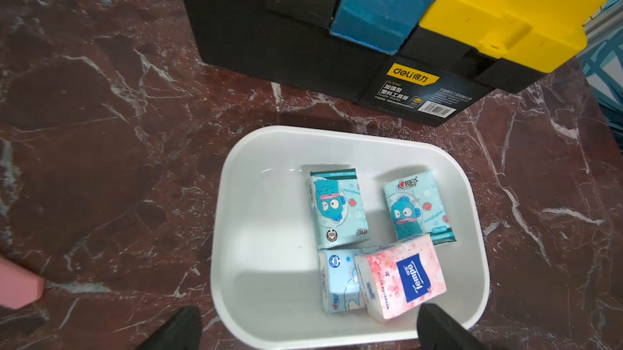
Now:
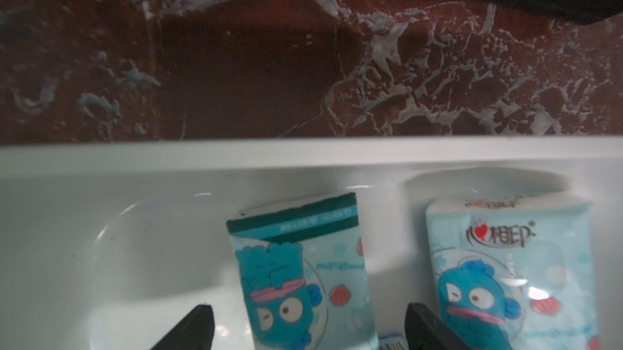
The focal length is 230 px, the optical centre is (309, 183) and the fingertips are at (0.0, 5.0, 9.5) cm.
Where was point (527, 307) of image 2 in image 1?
[422, 209]
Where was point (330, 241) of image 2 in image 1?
[348, 182]
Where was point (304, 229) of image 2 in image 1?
[338, 176]
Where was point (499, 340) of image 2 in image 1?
[416, 228]
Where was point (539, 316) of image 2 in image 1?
[426, 212]
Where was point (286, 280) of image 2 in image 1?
[332, 192]
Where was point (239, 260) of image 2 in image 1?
[315, 184]
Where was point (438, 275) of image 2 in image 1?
[390, 208]
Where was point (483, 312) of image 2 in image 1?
[409, 218]
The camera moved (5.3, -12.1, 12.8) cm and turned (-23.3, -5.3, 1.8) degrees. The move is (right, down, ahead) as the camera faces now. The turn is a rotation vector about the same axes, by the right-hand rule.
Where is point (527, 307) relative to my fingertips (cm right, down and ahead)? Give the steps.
Same point in image 1: (422, 209)
Lens distortion: small
With the camera's turn undone = (422, 209) rotated by (23.3, 5.3, -1.8) degrees = (455, 108)
Disparity in y = 108 − 307 = -199 px
Pixels from centre = 108 − 183 = -75 px
Depth = (focal length × move down − pixels from centre × move ahead) / disparity = (230 × (-12.1) − (-75) × 12.8) / (-199) = (-2783 − (-960)) / (-199) = -1823 / (-199) = 9.2 cm
Right of the camera ≈ 8.7 cm
Down from the camera ≈ 4.7 cm
Offset = (right, down, depth) − fingertips = (8.7, 4.7, 9.2) − (0.0, 5.0, 9.5) = (8.7, -0.3, -0.3) cm
Is that point where the fingertips would close? no
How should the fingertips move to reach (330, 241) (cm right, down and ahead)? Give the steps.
Same point in image 1: (348, 182)
Lens distortion: small
With the camera's turn undone = (348, 182) rotated by (23.3, 5.3, -1.8) degrees = (374, 80)
Disparity in y = 80 − 241 = -161 px
Pixels from centre = 80 − 183 = -103 px
Depth = (focal length × move down − pixels from centre × move ahead) / disparity = (230 × (-12.1) − (-103) × 12.8) / (-161) = (-2783 − (-1318.4)) / (-161) = -1464.6 / (-161) = 9.1 cm
Right of the camera ≈ 0.9 cm
Down from the camera ≈ 2.1 cm
Offset = (right, down, depth) − fingertips = (0.9, 2.1, 9.1) − (0.0, 5.0, 9.5) = (0.9, -2.9, -0.4) cm
Is that point where the fingertips would close? no
